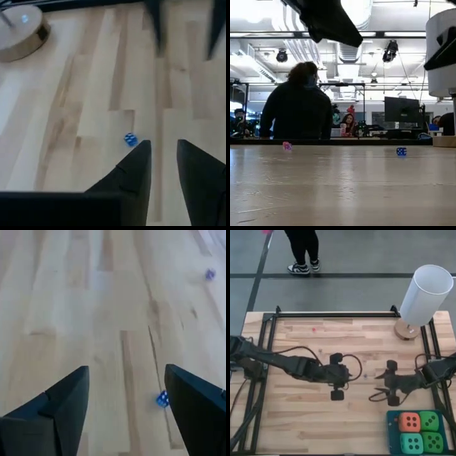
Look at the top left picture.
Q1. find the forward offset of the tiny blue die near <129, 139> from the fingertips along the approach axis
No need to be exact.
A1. 17 centimeters.

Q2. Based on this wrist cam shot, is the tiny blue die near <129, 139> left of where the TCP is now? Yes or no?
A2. Yes.

